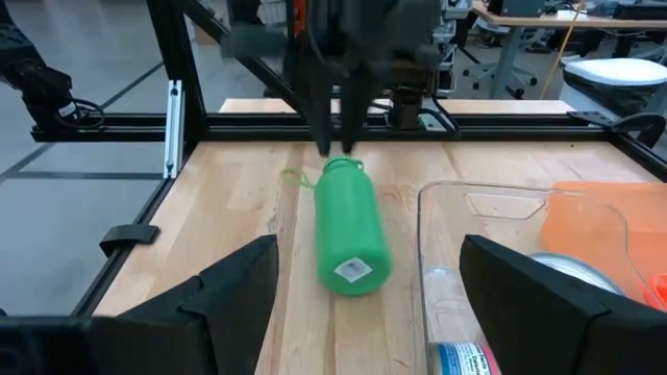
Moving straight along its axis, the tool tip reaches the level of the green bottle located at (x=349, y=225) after 189 mm.
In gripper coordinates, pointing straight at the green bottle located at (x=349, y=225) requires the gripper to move down.
